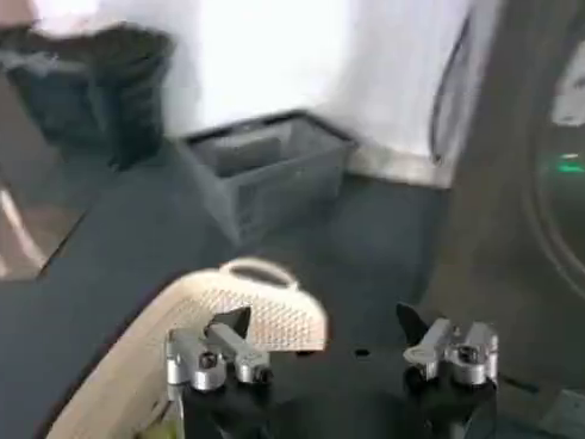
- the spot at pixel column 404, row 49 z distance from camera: 46.5 in
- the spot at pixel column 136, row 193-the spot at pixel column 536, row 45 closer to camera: The spot at pixel column 536, row 45
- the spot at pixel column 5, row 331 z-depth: 35.5 in
